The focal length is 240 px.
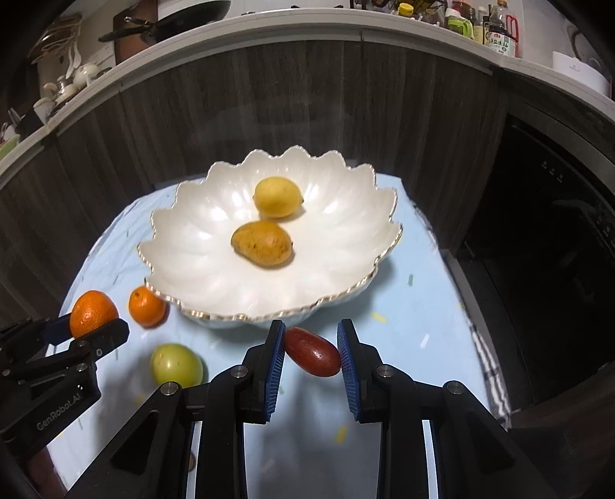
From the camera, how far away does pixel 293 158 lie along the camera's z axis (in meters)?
0.33

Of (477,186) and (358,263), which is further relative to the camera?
(477,186)

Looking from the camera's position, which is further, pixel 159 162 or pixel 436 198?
pixel 436 198

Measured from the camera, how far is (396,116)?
45.9 centimetres

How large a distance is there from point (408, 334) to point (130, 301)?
0.29 meters

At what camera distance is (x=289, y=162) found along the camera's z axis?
1.101 feet

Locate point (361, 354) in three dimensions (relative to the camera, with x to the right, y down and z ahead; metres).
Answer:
(0.019, 0.034, 0.085)

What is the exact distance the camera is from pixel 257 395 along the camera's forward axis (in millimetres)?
65

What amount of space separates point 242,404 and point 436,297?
218mm

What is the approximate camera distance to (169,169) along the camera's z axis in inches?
21.08

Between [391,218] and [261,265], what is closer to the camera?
[391,218]

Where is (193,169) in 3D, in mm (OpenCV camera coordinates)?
(-316, -256, 548)

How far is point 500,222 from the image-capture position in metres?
0.51

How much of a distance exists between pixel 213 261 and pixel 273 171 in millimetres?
166

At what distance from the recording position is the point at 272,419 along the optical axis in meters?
0.16

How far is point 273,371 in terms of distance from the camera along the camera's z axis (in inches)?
3.09

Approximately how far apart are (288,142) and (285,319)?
1.615 feet
